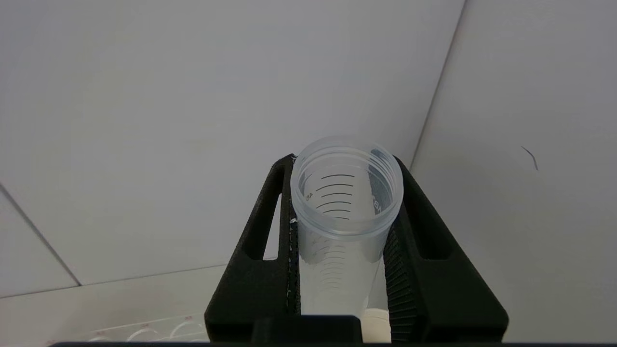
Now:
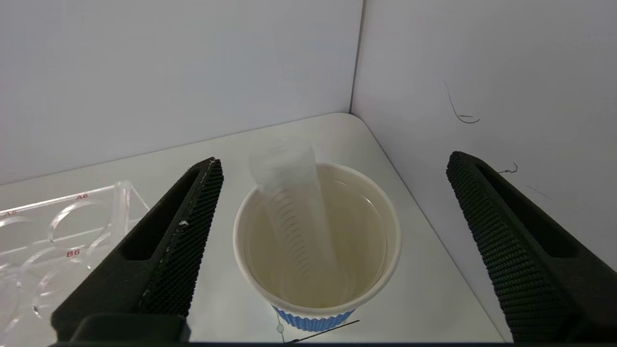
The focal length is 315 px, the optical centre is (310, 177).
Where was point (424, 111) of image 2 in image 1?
hidden
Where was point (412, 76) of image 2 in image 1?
hidden
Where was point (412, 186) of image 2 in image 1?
hidden
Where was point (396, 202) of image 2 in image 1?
hidden
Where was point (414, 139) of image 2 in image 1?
hidden
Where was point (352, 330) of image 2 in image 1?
out of view
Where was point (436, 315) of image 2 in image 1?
out of view
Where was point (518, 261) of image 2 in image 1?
on the gripper
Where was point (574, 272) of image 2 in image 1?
on the gripper
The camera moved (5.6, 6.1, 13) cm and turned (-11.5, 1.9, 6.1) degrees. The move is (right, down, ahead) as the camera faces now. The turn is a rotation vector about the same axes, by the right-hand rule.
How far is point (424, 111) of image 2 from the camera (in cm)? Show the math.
In image 1: hidden, so can't triangulate
Depth ≈ 21.7 cm
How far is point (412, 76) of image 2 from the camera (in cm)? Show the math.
In image 1: hidden, so can't triangulate
Depth ≈ 22.1 cm
